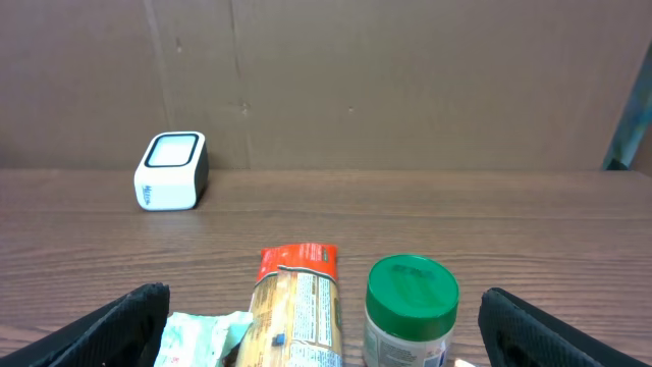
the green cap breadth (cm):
6.0
